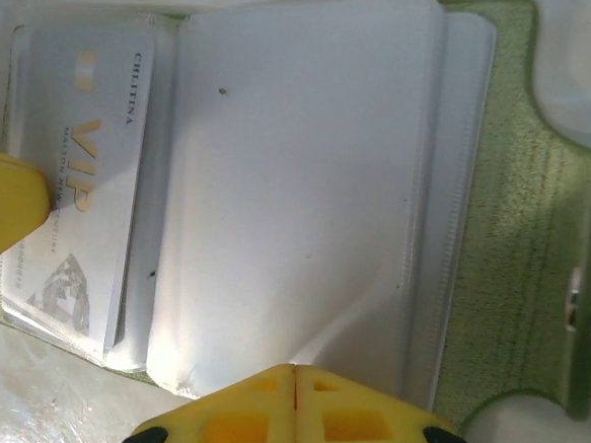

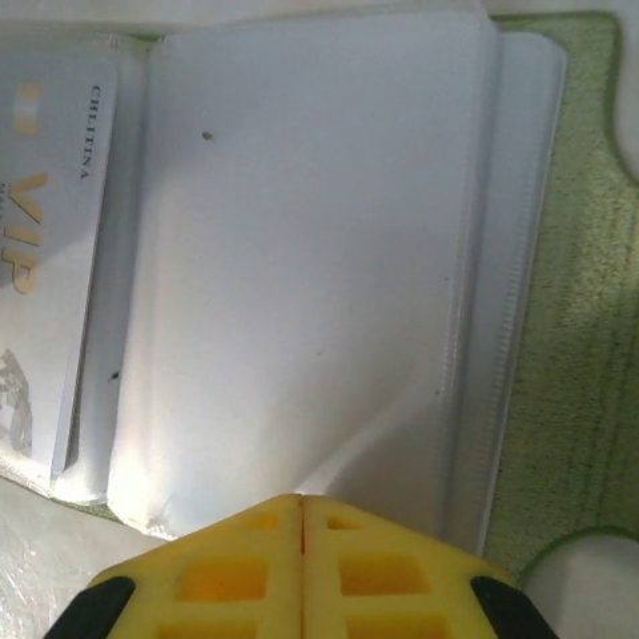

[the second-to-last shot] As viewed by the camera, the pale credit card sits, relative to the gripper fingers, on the left.
